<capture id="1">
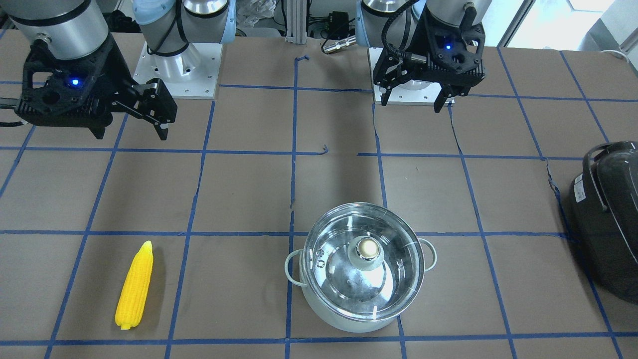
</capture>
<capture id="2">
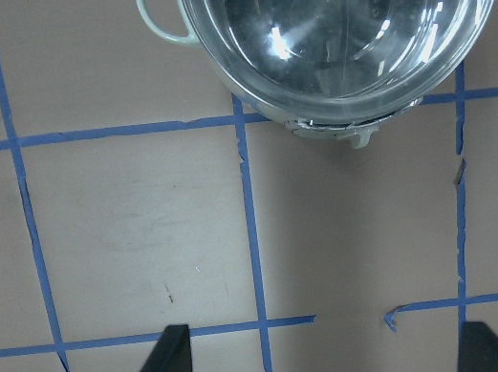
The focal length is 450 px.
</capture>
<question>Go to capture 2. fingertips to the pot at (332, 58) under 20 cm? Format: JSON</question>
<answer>{"result": false}</answer>
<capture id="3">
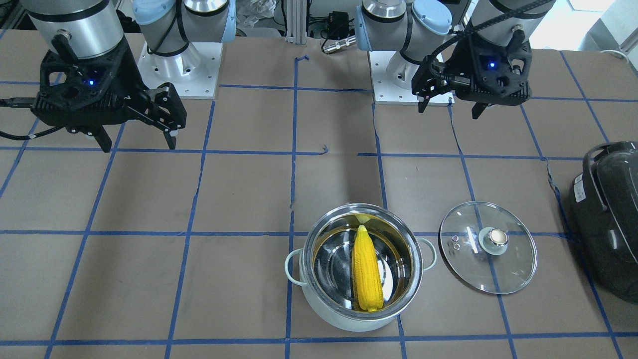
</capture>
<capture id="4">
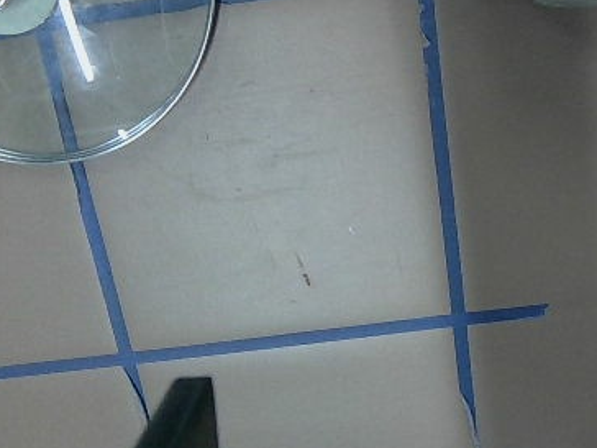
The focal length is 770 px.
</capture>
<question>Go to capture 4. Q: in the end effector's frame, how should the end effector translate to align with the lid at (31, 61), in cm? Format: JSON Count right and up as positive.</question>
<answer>{"right_cm": -24.6, "up_cm": 6.2}</answer>
